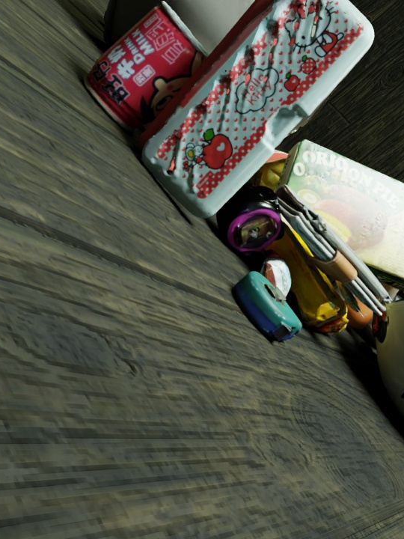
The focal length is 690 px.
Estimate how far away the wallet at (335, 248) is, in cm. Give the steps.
Edge pixels: (275, 191), (386, 305)
Actual size: about 15.1 cm
Apparent size = sqrt((386 - 275)^2 + (305 - 191)^2) = 159 px
Distance from the camera = focal length * actual size / apparent size = 690 * 15.1 / 159 = 65.5 cm
